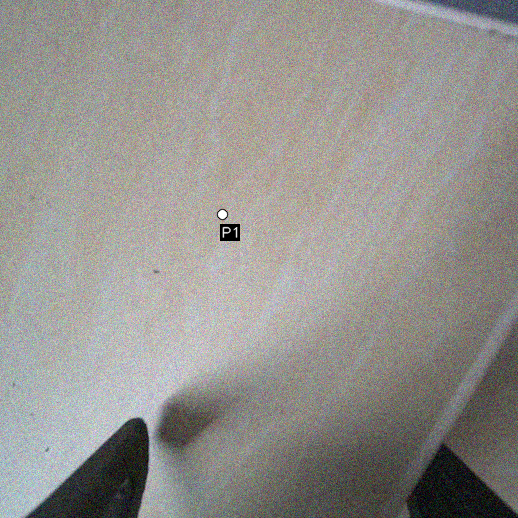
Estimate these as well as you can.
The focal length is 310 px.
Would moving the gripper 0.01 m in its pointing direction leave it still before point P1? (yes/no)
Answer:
Yes
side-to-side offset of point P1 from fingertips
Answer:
Left by 0.017 m
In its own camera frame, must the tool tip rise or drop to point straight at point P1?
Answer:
Up
